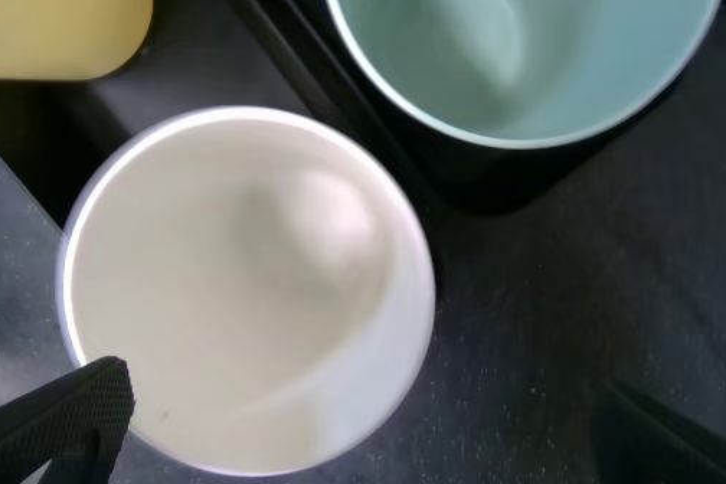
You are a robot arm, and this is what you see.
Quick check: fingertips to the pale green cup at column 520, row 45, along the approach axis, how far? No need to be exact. 11 centimetres from the fingertips.
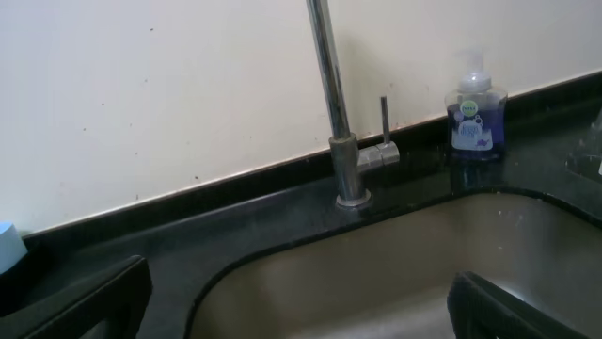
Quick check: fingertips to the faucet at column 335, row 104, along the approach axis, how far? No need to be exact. 32 centimetres from the fingertips.
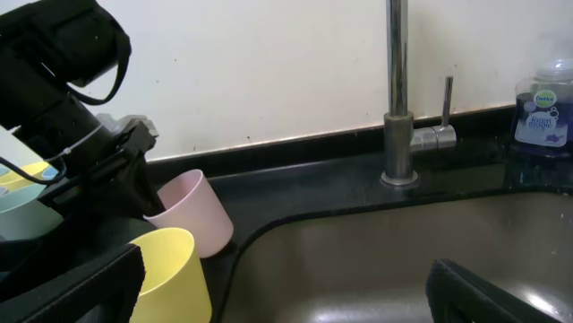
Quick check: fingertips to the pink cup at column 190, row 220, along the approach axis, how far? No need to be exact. 17 centimetres from the fingertips.
